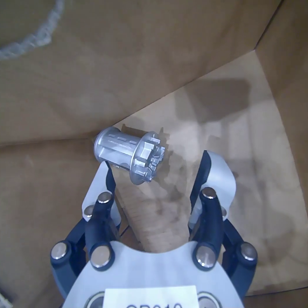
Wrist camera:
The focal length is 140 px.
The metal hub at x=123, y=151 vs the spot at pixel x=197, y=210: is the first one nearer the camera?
No.
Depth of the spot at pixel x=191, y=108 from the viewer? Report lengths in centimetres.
16.7 centimetres.
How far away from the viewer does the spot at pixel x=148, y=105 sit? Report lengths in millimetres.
183 millimetres.
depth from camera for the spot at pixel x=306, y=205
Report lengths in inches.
5.2 inches.
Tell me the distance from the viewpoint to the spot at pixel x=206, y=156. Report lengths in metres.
0.105 metres.
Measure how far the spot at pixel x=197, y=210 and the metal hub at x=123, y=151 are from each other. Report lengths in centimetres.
9.5 centimetres.
